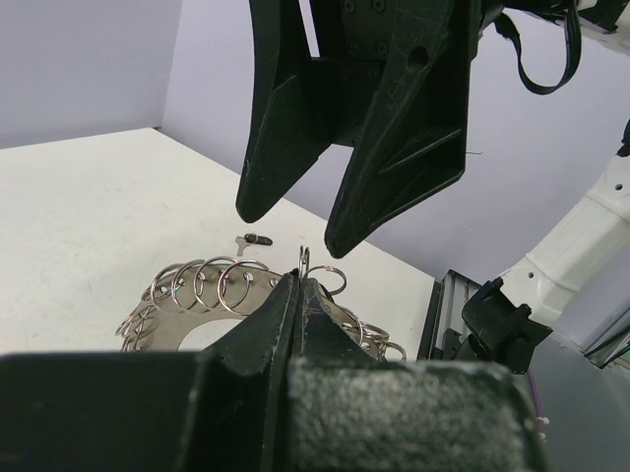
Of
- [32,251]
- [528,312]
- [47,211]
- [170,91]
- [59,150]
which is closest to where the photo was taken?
[528,312]

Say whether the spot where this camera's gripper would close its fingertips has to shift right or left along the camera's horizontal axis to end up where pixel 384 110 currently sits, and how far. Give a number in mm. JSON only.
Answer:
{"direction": "right", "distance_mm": 32}

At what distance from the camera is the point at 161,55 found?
813 mm

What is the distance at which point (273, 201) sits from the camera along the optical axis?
0.649ft

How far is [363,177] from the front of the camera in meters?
0.151

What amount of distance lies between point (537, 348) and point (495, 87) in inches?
18.02

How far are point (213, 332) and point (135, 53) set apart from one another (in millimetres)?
606

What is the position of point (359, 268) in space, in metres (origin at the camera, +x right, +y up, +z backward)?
(0.082, -0.050, -0.681)

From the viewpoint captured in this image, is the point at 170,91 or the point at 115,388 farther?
the point at 170,91

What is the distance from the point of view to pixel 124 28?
69.8 cm

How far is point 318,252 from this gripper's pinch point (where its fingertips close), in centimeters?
52.7

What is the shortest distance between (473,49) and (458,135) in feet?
0.113

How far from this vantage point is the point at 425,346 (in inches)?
22.25

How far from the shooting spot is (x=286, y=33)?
177 mm

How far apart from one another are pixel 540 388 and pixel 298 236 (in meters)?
0.454

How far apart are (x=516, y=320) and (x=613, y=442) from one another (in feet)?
0.996

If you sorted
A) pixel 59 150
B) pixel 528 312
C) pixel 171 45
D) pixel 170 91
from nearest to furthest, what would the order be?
pixel 528 312
pixel 59 150
pixel 171 45
pixel 170 91

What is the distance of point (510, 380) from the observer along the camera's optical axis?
33mm

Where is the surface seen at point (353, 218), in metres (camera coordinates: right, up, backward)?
(0.016, 0.009, -0.154)

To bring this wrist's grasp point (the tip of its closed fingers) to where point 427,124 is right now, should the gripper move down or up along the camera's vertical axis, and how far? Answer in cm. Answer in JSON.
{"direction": "up", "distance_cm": 6.9}

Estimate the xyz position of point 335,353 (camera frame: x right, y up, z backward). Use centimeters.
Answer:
(0.4, -2.3, -7.8)

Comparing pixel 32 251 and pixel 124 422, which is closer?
pixel 124 422

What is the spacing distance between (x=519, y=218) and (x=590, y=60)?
0.878 feet

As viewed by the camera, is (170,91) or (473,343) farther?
(170,91)

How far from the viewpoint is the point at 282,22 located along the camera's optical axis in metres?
0.173

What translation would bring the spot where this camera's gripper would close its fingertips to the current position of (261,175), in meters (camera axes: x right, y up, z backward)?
(-0.020, 0.048, -0.037)

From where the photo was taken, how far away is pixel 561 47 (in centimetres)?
59.3
